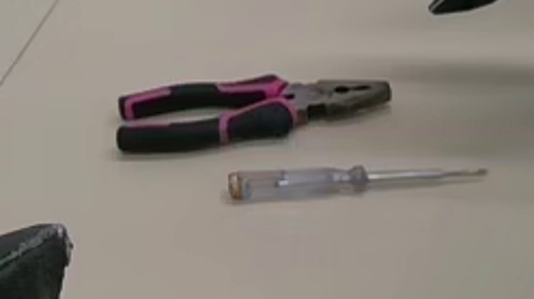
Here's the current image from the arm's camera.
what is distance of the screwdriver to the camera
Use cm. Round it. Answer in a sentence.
That's 43cm.
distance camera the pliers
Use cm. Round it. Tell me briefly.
Maybe 47cm.
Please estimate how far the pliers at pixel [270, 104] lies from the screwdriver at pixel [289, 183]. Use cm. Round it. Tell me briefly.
Around 6cm, point to point.
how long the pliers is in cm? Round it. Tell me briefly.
About 15cm, I think.
